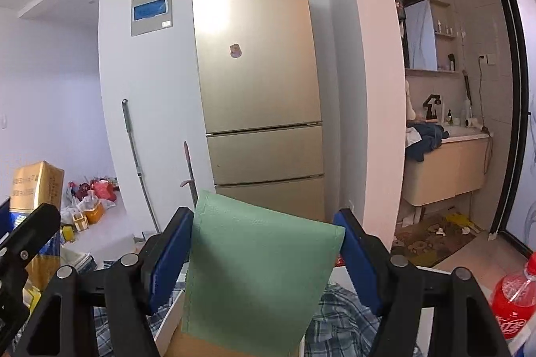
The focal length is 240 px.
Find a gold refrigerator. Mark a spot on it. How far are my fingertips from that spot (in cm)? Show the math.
Where the fingertips would meet: at (263, 214), depth ≈ 12.9 cm
Gold refrigerator: at (252, 18), depth ≈ 96.5 cm
Ahead = object depth − fingertip depth = 96.5 − 12.9 = 83.6 cm
Right of the fingertips ≈ -4.0 cm
Down from the fingertips ≈ -60.6 cm
Total distance = √(ahead² + right² + down²) = √(83.6² + (-4.0)² + (-60.6)²) = 103.3 cm
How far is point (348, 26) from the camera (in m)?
1.183
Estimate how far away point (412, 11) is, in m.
1.444
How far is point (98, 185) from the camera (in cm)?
251.1
